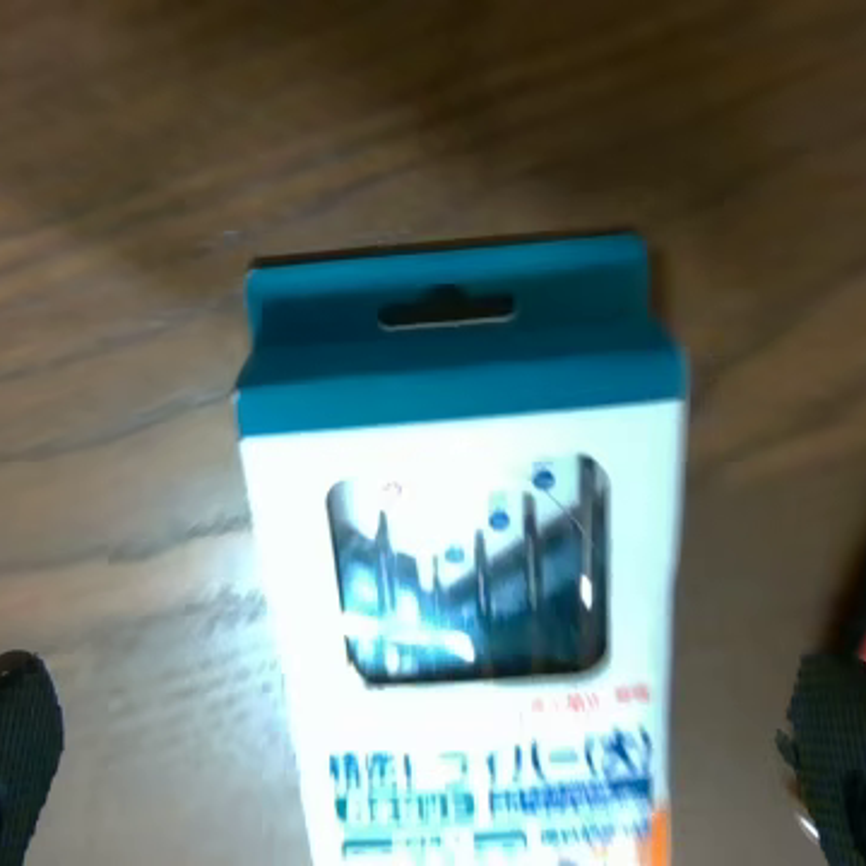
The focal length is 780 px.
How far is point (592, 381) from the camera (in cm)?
13.0
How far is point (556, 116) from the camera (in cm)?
13.8
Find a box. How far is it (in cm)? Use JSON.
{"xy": [460, 395], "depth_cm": 13.0}
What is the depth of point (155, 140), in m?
0.138
